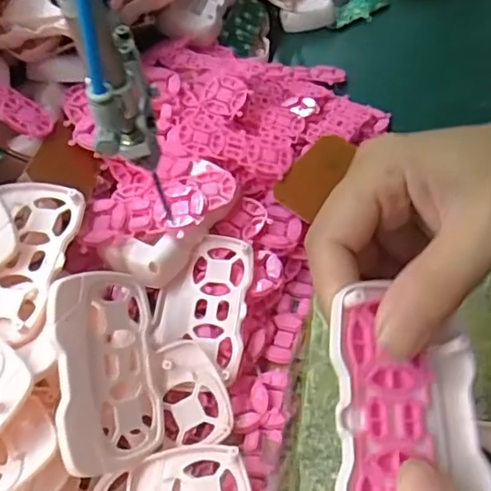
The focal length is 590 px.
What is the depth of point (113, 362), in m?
0.274
